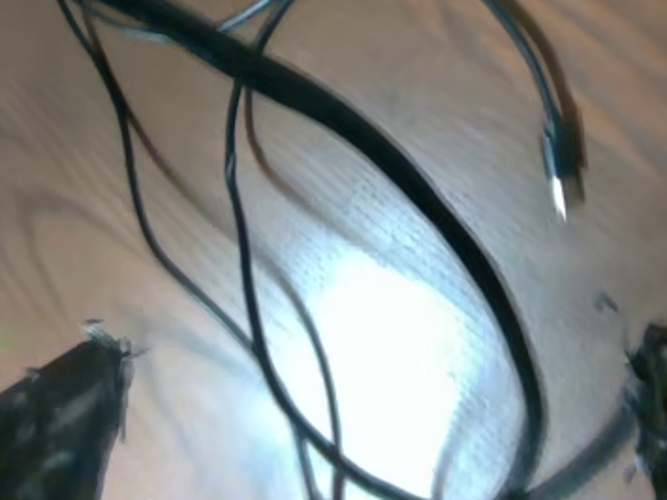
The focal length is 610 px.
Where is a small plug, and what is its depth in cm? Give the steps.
Pixel: (560, 143)
Edges: (563, 128), (563, 218)
Apparent size = 218 − 128 = 90 px
Physical size ≈ 3.5 cm
Distance = focal length × physical size / apparent size = 610 × 3.5 / 90 = 23.7 cm
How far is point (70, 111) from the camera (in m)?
0.35
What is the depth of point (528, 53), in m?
0.24
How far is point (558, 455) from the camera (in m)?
0.24
